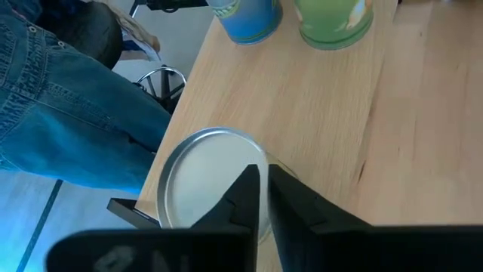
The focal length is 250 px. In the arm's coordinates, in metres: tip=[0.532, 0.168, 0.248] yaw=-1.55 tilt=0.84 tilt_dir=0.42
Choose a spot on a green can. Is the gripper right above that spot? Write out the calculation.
Green can: pixel (336, 20)
Where the gripper would land: (304, 203)
Error right in the image ≈ 0.047 m
Error up in the image ≈ 0.139 m
Image right, in the arm's axes = (cos(yaw), sin(yaw)) = (cos(-1.55), sin(-1.55)) = (0.021, -1.000)
Image up, in the arm's axes = (-sin(yaw), cos(yaw)) = (1.000, 0.021)
Move = error right * image right + error up * image up = 0.047 * (0.021, -1.000) + 0.139 * (1.000, 0.021) = (0.140, -0.044) m
Target = tip + move = (0.532, 0.168) + (0.140, -0.044) = (0.672, 0.124) m
Distance to move = sqrt(0.140^2 + (-0.044)^2) = 0.147 m
Lined up (within 0.02 m)? 0.147 >= 0.02, so no
